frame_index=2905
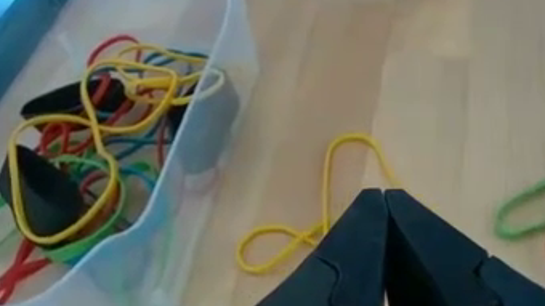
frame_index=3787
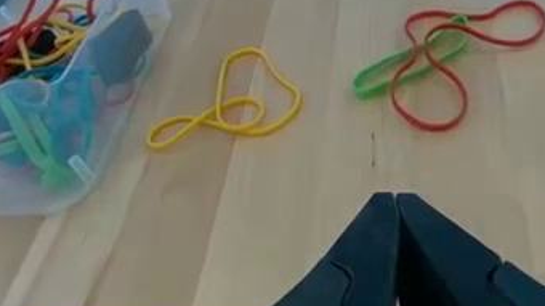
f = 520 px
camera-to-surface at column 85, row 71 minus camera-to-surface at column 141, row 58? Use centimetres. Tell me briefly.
Something like -5.9 centimeters.

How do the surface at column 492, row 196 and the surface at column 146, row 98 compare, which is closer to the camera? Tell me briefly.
The surface at column 492, row 196 is closer.

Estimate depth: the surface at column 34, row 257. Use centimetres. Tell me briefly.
About 26.2 centimeters.

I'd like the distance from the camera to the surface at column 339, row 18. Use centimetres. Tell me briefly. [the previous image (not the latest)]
It's roughly 31.0 centimeters from the lens.

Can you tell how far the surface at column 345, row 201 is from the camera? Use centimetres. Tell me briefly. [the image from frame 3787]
Roughly 23.4 centimeters.

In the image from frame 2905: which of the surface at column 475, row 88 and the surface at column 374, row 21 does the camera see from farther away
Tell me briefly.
That would be the surface at column 374, row 21.

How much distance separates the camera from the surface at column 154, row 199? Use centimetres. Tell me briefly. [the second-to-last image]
Close to 20.4 centimeters.

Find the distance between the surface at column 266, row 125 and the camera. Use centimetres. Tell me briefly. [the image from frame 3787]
The surface at column 266, row 125 sits about 27.7 centimeters away.

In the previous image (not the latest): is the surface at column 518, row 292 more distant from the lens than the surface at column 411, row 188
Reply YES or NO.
NO.

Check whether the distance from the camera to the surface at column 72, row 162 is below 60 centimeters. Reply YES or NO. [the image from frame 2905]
YES.

